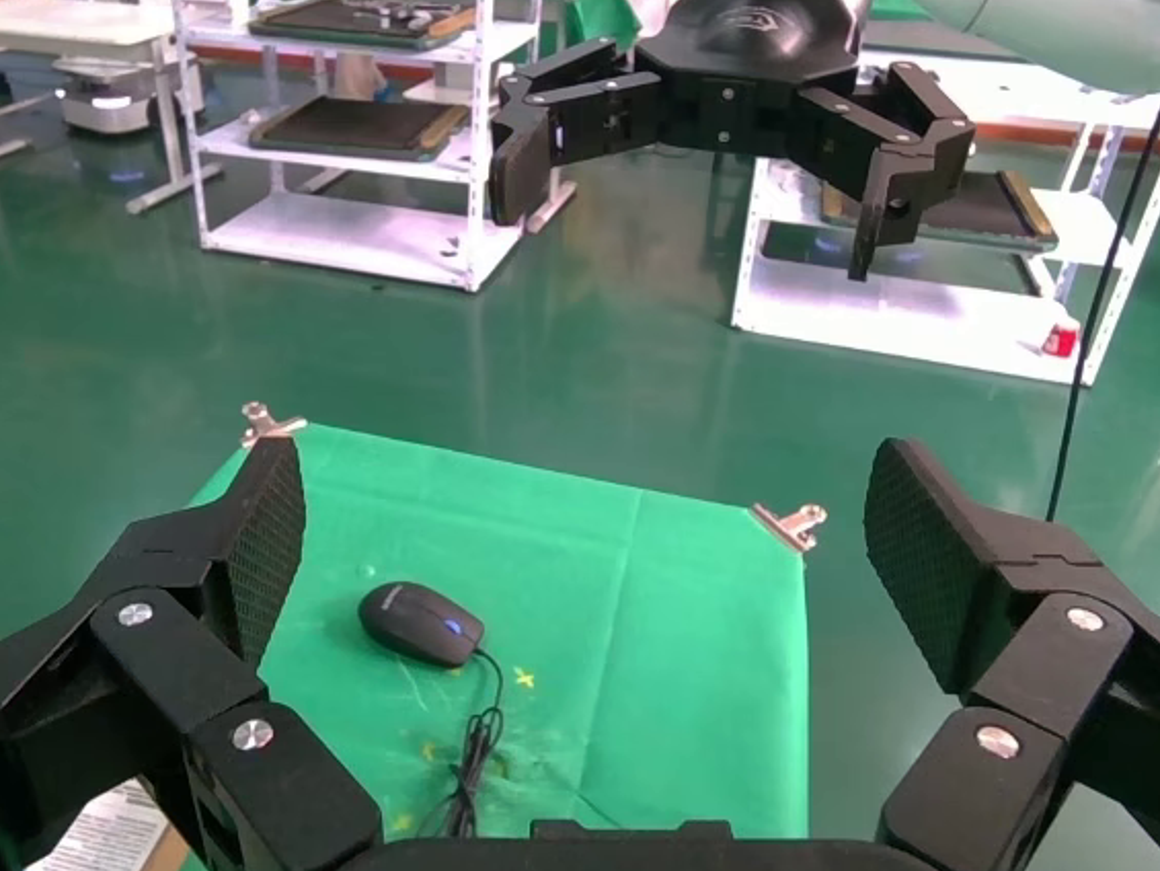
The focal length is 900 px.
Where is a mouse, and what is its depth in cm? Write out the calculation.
Position in the image: (415, 621)
Endpoints: (360, 602), (479, 642)
Span in pixels = √((479 - 360)² + (642 - 602)²) = 126 px
Actual span ≈ 10.1 cm
Distance from the camera = focal length × actual span / span in pixels = 900 × 10.1 / 126 = 72.1 cm
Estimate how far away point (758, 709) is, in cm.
70.4
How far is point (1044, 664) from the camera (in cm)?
9.7
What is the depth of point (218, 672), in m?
0.096
